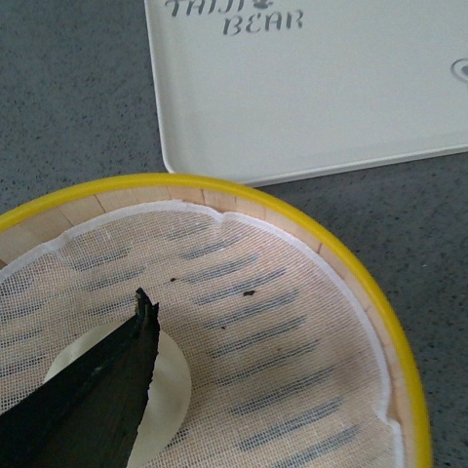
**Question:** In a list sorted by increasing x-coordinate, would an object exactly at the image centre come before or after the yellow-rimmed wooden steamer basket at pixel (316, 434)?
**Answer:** before

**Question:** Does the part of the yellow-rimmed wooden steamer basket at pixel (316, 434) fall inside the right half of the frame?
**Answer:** yes

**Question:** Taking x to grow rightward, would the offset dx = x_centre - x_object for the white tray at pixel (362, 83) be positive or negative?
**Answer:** negative

